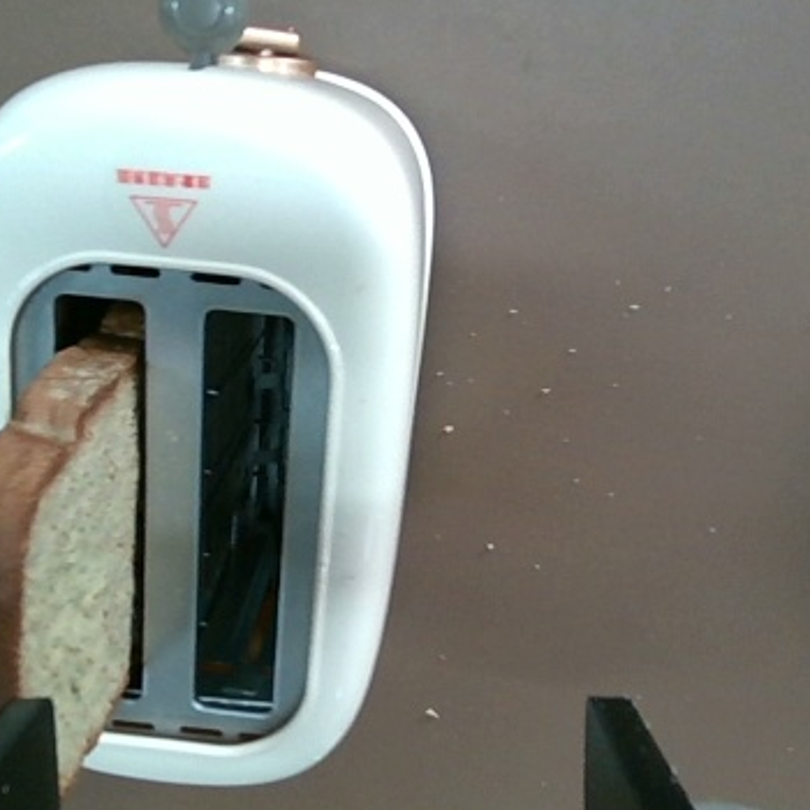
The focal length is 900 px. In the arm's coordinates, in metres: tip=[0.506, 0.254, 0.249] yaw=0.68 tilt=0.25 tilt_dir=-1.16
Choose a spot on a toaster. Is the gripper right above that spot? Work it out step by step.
Toaster: at (339, 415)
Going straight down, the gripper lands at: (364, 494)
Error right in the picture: about -0.006 m
Error up in the picture: about 0.024 m
Picture right, in the arm's axes = (cos(yaw), sin(yaw)) = (cos(0.68), sin(0.68)) = (0.778, 0.629)
Picture up, in the arm's axes = (-sin(yaw), cos(yaw)) = (-0.629, 0.778)
Move = error right * picture right + error up * picture up = -0.006 * (0.778, 0.629) + 0.024 * (-0.629, 0.778) = (-0.020, 0.015) m
Goal = tip + move = (0.506, 0.254) + (-0.020, 0.015) = (0.486, 0.269) m
Length of the move = sqrt((-0.020)^2 + 0.015^2) = 0.025 m
Lined up (within 0.02 m)? 0.025 >= 0.02, so no
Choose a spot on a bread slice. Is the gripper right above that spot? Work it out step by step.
Bread slice: at (52, 563)
Going straight down, the gripper lands at: (364, 494)
Error right in the picture: about -0.066 m
Error up in the picture: about 0.009 m (measured parallel to the ground, though from here the point appears below the landing spot)
Picture right, in the arm's axes = (cos(yaw), sin(yaw)) = (cos(0.68), sin(0.68)) = (0.778, 0.629)
Picture up, in the arm's axes = (-sin(yaw), cos(yaw)) = (-0.629, 0.778)
Move = error right * picture right + error up * picture up = -0.066 * (0.778, 0.629) + 0.009 * (-0.629, 0.778) = (-0.057, -0.035) m
Goal = tip + move = (0.506, 0.254) + (-0.057, -0.035) = (0.449, 0.219) m
Length of the move = sqrt((-0.057)^2 + (-0.035)^2) = 0.067 m
Lined up (within 0.02 m)? 0.067 >= 0.02, so no
